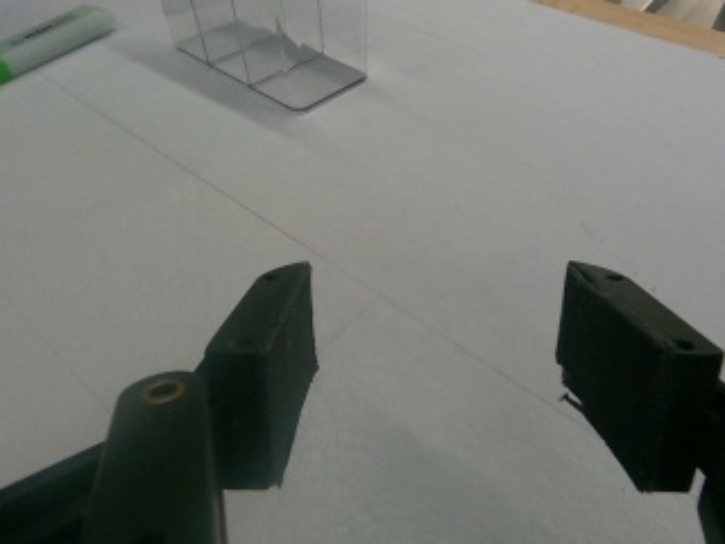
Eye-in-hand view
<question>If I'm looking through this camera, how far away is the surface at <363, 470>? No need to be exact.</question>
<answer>roughly 15 cm</answer>
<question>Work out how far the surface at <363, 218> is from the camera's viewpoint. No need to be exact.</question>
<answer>roughly 22 cm</answer>
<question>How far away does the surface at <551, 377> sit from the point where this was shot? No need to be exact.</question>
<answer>roughly 17 cm</answer>
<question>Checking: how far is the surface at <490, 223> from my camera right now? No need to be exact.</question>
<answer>roughly 22 cm</answer>
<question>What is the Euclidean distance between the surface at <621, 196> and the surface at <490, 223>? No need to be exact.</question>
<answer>roughly 7 cm</answer>
